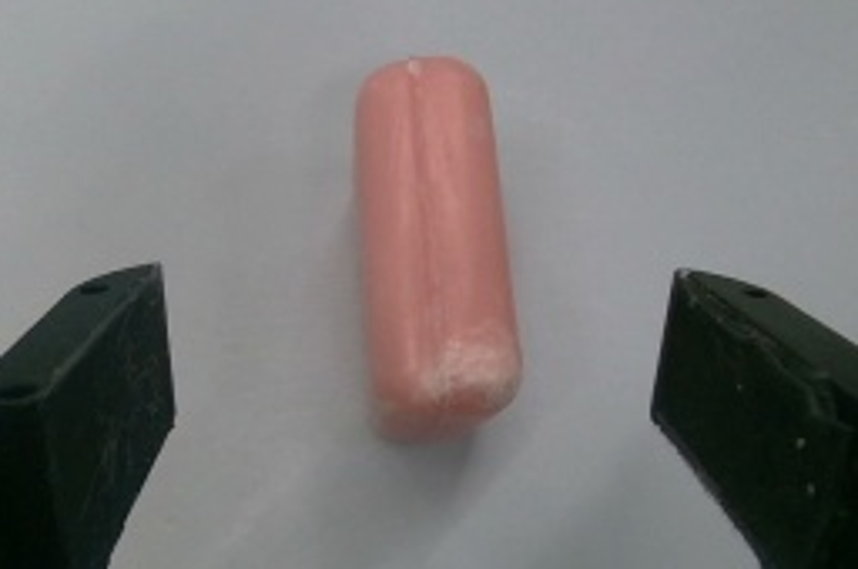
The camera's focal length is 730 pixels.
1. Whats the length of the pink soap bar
7.8 centimeters
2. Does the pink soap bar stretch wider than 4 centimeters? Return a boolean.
false
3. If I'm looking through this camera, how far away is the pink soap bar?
13.6 centimeters
